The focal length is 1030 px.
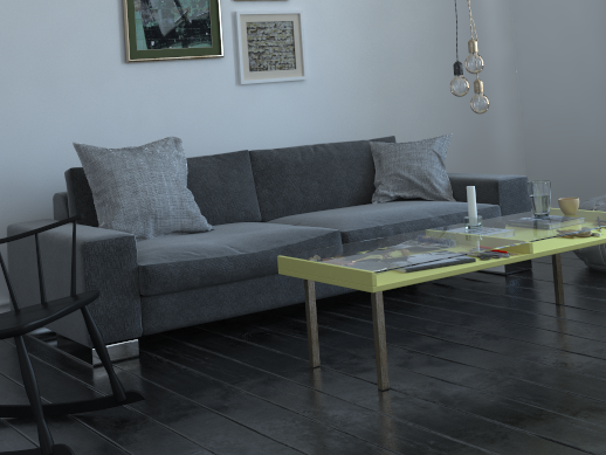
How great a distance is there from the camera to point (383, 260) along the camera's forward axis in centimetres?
980

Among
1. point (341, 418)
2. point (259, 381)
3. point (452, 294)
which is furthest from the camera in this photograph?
point (452, 294)

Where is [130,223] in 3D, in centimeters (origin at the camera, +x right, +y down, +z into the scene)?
(-76, -2, 468)

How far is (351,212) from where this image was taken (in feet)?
16.8

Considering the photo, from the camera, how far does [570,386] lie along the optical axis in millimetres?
3363

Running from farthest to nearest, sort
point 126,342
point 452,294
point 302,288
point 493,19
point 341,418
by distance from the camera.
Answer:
point 493,19
point 452,294
point 302,288
point 126,342
point 341,418

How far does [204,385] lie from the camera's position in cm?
378

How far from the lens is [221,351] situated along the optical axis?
4247mm

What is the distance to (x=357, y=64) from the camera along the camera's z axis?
610 centimetres

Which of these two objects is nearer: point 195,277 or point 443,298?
point 195,277

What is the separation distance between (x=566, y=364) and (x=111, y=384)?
1.51 m

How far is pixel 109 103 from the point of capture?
17.5 ft

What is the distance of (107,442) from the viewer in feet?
10.7

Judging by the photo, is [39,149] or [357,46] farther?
[357,46]

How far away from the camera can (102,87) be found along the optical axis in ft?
17.4

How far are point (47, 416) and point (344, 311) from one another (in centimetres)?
157

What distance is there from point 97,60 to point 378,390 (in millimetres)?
2571

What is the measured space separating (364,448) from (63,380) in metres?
1.48

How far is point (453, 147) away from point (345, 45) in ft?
3.37

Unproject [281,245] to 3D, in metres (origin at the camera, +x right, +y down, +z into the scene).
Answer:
(-0.09, 0.07, 4.56)

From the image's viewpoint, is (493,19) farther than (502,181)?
Yes

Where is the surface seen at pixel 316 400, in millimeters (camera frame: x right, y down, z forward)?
(48, 543, 3476)

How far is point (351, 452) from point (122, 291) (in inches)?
60.5
